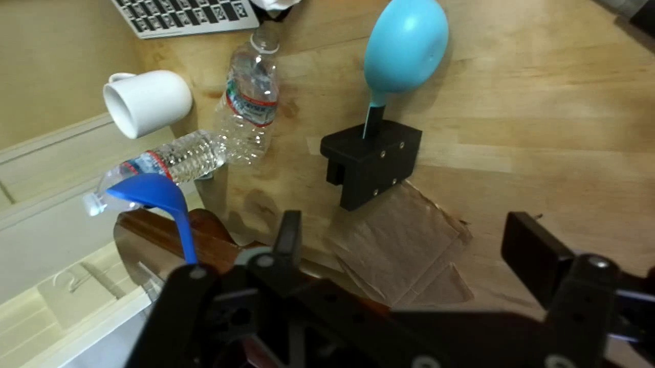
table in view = Yes
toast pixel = Toast not visible
